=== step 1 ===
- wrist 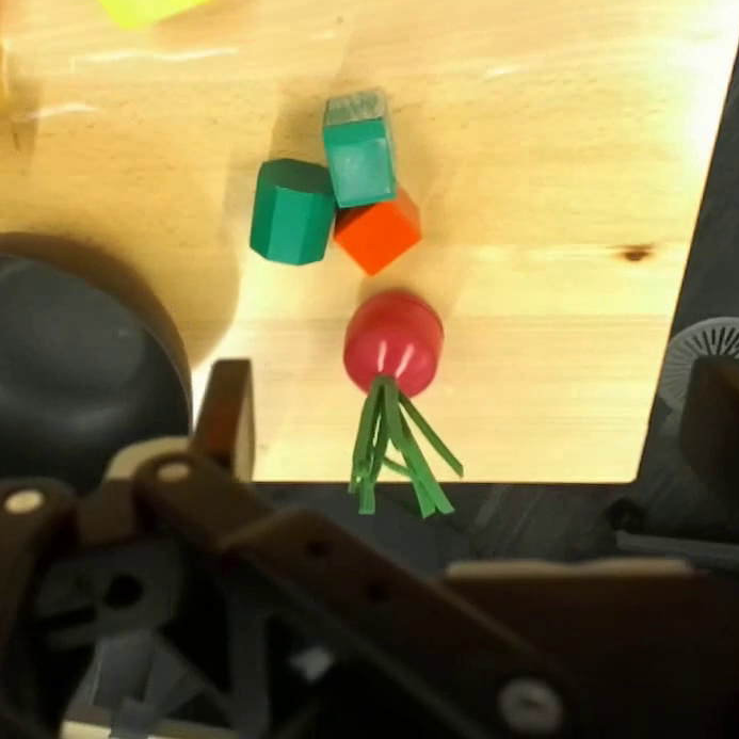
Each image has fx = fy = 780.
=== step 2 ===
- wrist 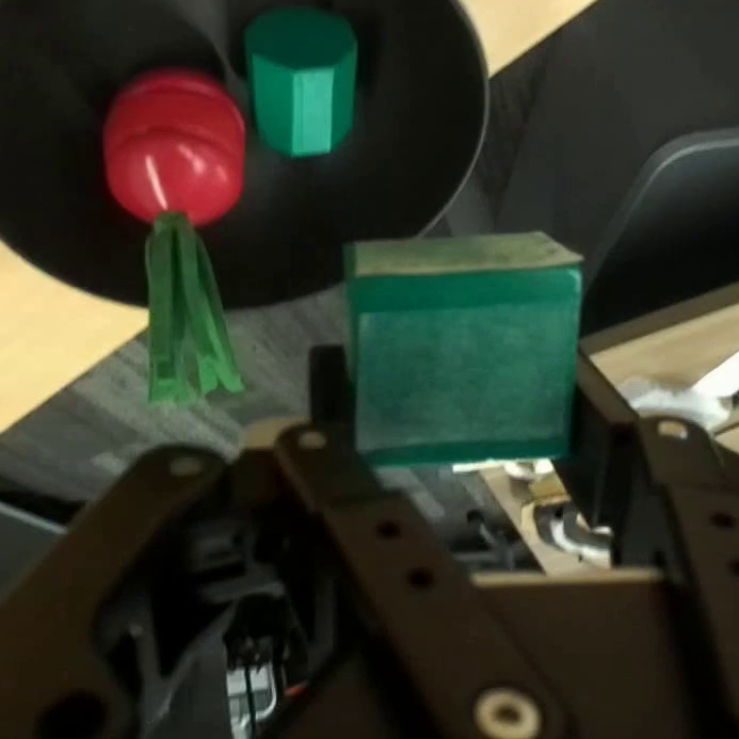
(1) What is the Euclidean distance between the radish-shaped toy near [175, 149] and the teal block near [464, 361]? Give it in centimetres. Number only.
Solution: 16.7
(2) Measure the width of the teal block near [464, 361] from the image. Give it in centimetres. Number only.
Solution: 4.4
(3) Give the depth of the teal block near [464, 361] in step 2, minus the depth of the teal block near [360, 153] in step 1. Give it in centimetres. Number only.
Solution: -20.3
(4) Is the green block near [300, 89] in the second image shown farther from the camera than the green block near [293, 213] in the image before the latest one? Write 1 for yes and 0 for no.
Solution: 0
